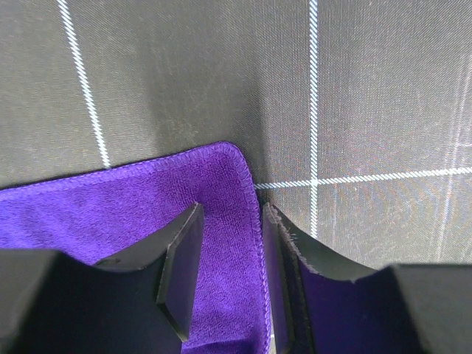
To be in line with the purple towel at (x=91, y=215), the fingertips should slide 0.077 metres to the left.
